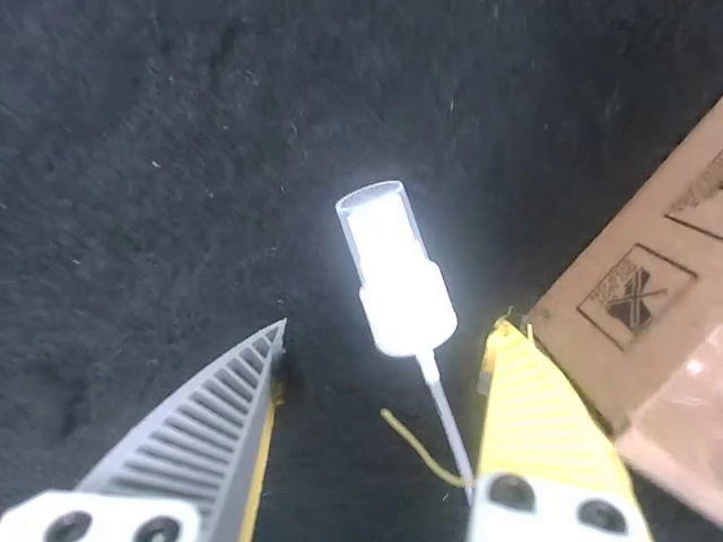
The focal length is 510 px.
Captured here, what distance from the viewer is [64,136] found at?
0.435 feet

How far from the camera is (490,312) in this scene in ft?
0.49

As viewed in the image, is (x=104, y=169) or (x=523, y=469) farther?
(x=104, y=169)

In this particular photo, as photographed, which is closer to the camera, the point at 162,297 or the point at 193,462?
the point at 193,462

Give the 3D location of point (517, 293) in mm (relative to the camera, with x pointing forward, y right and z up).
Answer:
(149, 46, -6)

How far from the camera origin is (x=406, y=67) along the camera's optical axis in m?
0.12

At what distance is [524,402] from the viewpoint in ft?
0.33

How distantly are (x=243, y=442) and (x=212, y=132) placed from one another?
80 millimetres

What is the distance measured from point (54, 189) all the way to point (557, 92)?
13.4 centimetres

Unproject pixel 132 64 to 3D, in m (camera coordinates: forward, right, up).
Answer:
(0.127, -0.056, 0.051)

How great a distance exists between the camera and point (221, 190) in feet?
0.45

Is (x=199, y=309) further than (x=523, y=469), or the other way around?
(x=199, y=309)

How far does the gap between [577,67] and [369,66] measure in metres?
0.05

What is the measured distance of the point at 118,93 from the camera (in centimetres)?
12.9

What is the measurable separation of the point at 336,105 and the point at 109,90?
5.7 cm

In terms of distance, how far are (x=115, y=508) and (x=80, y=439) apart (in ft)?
0.35

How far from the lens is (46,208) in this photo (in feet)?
0.46

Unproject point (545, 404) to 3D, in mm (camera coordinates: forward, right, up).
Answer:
(98, 36, -25)

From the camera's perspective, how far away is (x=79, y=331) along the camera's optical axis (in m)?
0.15

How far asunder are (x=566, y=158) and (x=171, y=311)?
11.9 centimetres

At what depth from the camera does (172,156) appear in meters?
0.14
